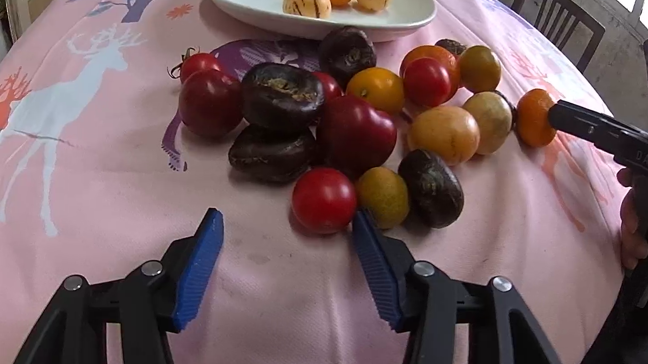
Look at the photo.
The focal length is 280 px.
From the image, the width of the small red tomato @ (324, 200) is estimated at 1.2 inches.
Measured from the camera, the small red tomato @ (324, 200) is 4.5 inches away.
